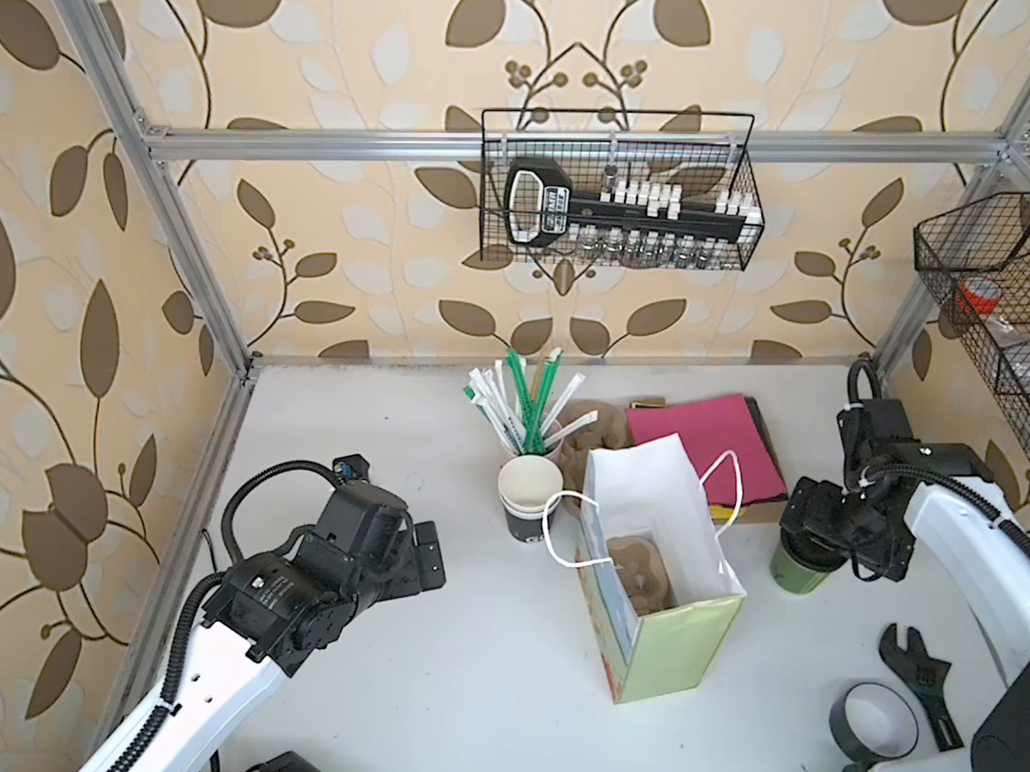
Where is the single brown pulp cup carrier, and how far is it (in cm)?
(637, 560), 95.5 cm
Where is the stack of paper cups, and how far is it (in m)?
(527, 483), 0.917 m
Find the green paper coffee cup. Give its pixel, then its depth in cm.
(794, 576), 87.8 cm
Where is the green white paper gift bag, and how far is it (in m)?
(662, 597), 0.900 m
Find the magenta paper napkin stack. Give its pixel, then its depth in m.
(727, 440), 1.054 m
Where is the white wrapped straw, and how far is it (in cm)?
(489, 391), 94.3 cm
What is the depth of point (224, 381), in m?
1.256
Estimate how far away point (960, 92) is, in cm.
88.4
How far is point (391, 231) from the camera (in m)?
1.054
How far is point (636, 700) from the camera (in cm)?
84.2
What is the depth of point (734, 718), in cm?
85.8
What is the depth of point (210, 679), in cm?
45.7
